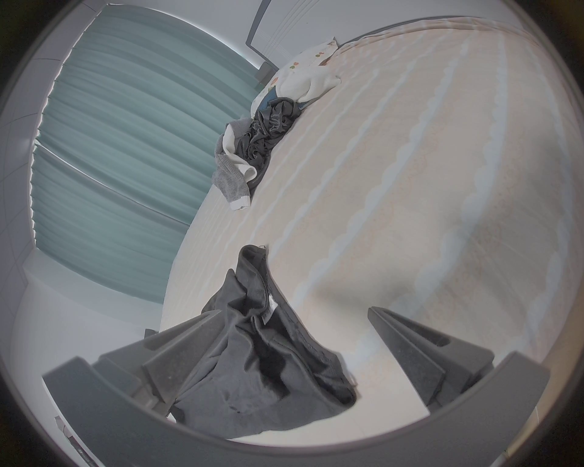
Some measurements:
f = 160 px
Operator: What distance is the spot at pixel (165,202) from the camera at? In cm, please. Digits only.
Robot: 135.6
Operator: What distance is the spot at pixel (301,174) from the camera at? In cm, please. Digits only.
Robot: 23.8
Operator: What distance is the spot at pixel (342,316) from the camera at? In cm, please. Digits only.
Robot: 11.3
Operator: What distance is the spot at pixel (220,272) from the camera at? In cm, please. Digits only.
Robot: 31.7
